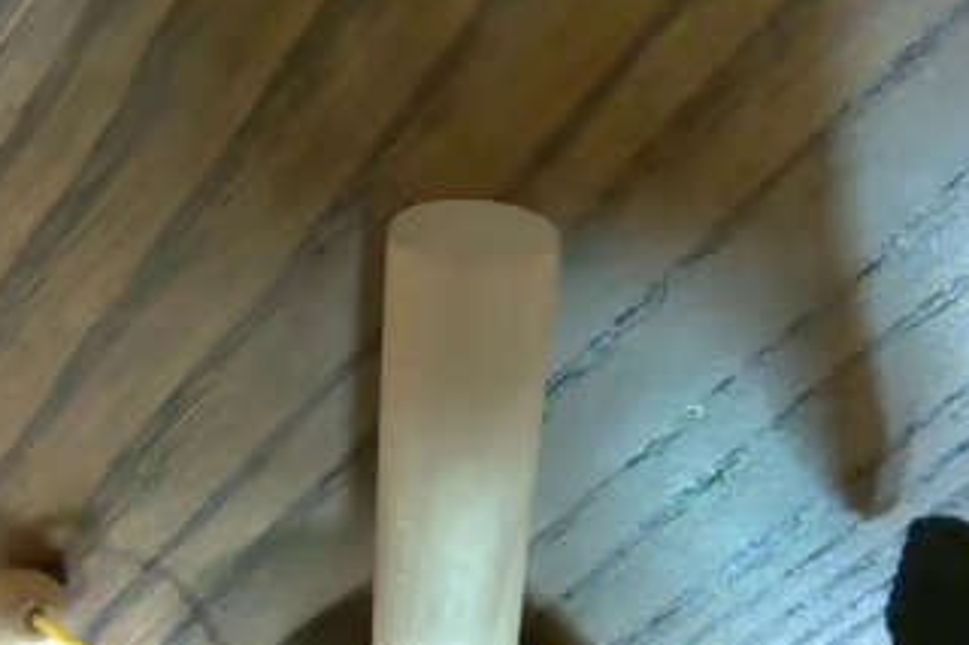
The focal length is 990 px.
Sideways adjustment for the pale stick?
right 0.4 centimetres
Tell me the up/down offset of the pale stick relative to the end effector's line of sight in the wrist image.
up 1.7 centimetres
